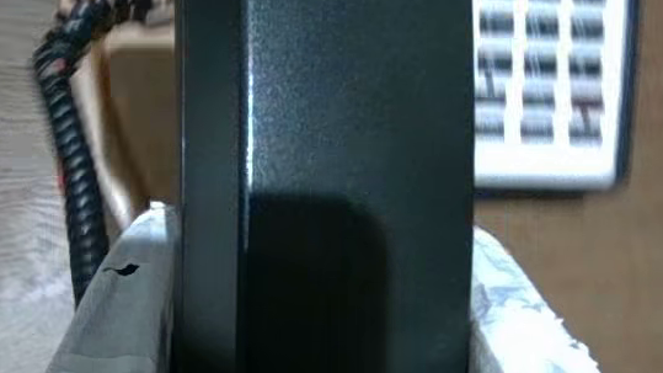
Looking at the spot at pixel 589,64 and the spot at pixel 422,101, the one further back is the spot at pixel 589,64.
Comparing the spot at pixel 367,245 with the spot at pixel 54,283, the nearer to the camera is the spot at pixel 367,245.
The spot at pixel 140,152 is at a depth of 335 millimeters.
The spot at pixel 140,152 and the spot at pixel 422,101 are 246 millimeters apart.
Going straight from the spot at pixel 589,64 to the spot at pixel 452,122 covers 278 millimeters.
